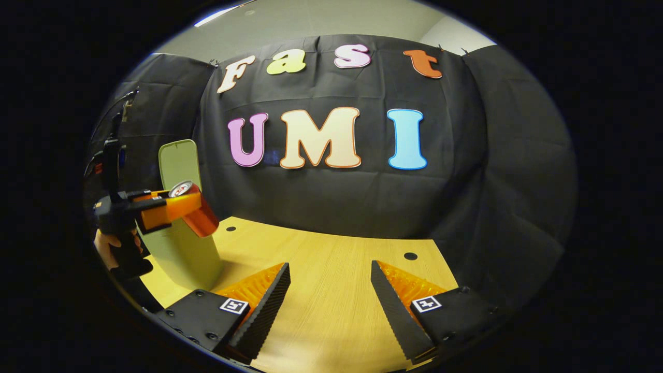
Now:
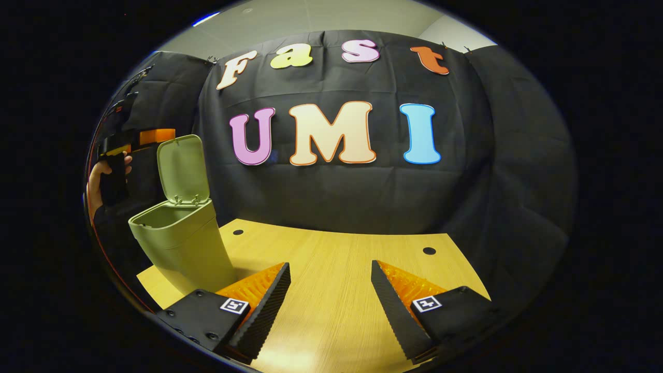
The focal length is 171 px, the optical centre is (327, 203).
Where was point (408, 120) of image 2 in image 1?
[395, 125]
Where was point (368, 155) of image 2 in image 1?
[353, 160]
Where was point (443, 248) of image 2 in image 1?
[425, 254]
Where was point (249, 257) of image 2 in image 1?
[238, 252]
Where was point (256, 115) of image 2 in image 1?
[251, 119]
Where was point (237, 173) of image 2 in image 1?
[233, 174]
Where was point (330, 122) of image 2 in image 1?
[318, 127]
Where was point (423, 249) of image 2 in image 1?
[405, 255]
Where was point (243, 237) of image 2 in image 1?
[235, 234]
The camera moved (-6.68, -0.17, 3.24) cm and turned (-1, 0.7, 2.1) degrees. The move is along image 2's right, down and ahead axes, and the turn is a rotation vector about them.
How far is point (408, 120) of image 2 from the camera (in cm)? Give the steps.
In image 1: (395, 125)
Lens distortion: too large to triangulate
Estimated depth ≈ 53.9 cm
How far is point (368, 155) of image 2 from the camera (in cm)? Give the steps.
In image 1: (353, 160)
Lens distortion: too large to triangulate
Estimated depth ≈ 60.6 cm
